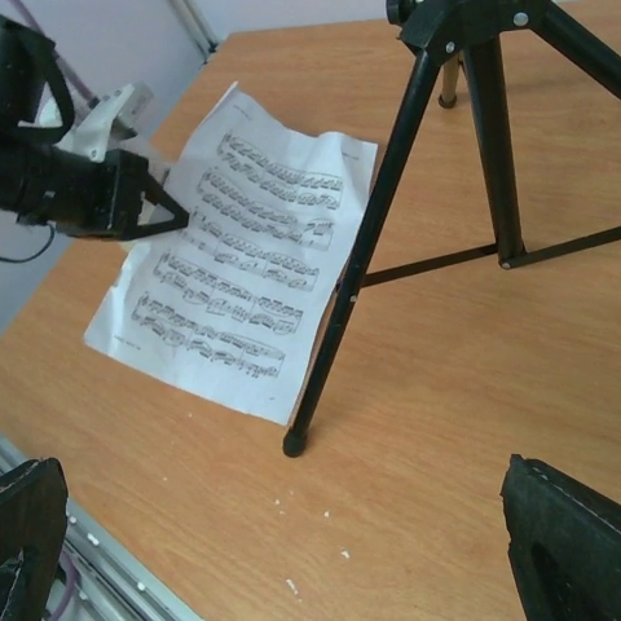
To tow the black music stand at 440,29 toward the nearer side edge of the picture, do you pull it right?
Yes

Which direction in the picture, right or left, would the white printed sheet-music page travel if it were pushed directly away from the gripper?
Left

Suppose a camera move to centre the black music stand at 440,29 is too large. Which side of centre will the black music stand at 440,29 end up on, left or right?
Left

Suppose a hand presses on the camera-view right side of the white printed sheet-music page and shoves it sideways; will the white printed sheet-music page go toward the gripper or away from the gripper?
Away from the gripper

